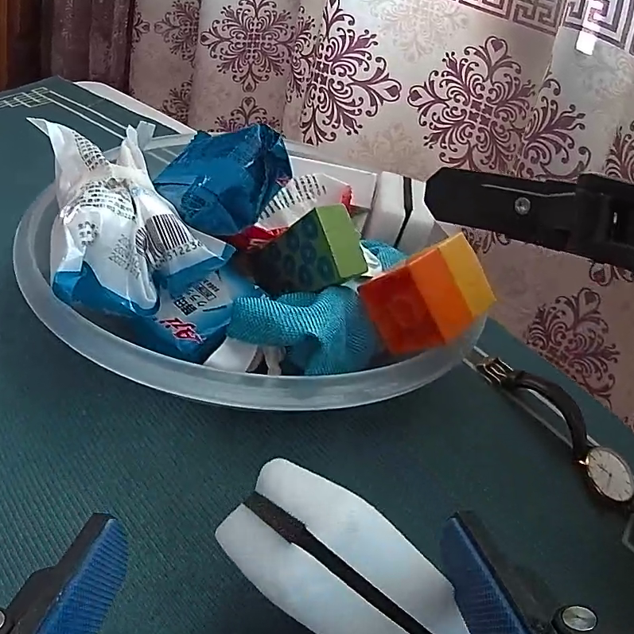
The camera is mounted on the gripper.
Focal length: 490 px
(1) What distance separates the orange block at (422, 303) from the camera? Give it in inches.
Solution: 6.5 in from the camera.
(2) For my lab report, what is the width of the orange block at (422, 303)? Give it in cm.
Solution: 3.2 cm wide.
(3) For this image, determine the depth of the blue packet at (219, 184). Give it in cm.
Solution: Around 16.3 cm.
